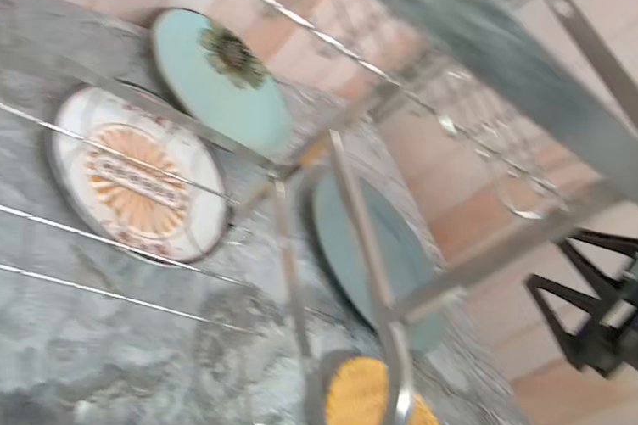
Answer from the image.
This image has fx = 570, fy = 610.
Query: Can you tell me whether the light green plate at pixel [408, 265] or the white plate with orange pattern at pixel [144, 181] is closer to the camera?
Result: the white plate with orange pattern
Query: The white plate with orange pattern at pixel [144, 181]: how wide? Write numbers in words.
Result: eighteen centimetres
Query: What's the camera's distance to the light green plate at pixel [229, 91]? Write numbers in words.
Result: sixty-nine centimetres
